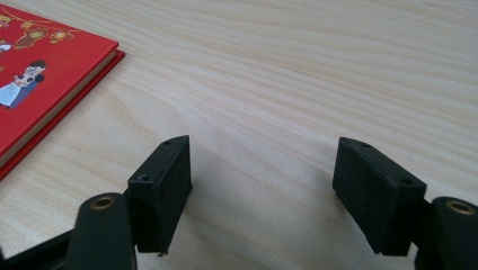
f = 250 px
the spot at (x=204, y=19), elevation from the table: 0.000 meters
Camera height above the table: 0.103 meters
